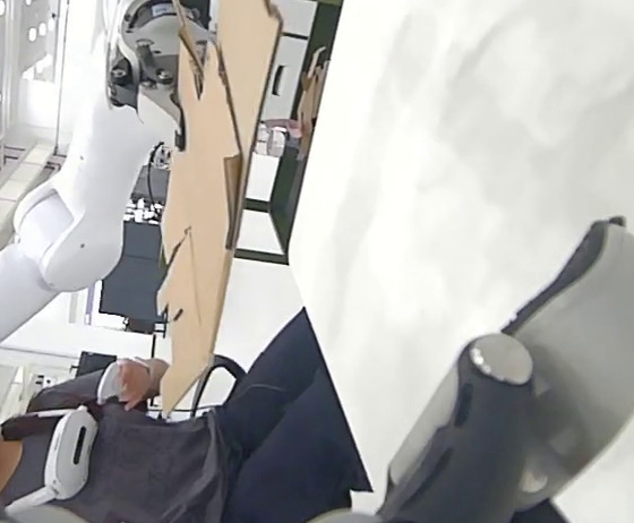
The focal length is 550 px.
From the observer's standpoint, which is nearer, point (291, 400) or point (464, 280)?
point (464, 280)

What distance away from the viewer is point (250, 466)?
1019 millimetres

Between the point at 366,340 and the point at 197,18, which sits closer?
the point at 197,18

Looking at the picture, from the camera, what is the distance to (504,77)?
38.3cm

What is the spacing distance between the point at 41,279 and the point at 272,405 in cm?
60.2

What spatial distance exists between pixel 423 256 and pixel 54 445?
2.767ft

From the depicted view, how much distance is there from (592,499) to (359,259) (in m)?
0.35

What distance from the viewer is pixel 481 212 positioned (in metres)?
0.40

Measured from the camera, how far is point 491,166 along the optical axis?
0.39m

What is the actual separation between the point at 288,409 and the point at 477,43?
761 millimetres

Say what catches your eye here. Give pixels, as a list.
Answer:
- carton (216, 117)

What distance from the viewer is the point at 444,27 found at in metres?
0.46

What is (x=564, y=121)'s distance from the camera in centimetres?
32.9

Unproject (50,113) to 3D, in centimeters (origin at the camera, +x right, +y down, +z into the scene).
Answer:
(-364.7, -200.8, 667.6)

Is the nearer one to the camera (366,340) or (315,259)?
(366,340)

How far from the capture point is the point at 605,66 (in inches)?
11.77

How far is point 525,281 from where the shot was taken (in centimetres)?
35.7

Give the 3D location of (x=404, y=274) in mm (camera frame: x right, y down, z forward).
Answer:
(75, 9, 511)
